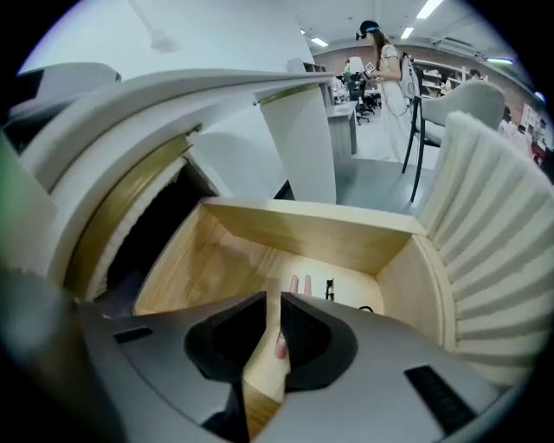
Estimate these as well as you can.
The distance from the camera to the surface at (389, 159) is 116.7cm.
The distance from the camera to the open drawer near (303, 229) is 12.4cm.
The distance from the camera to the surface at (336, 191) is 95.1cm.
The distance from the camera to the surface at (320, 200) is 75.2cm.
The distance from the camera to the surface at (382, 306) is 10.7cm.
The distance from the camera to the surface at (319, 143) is 51.4cm.
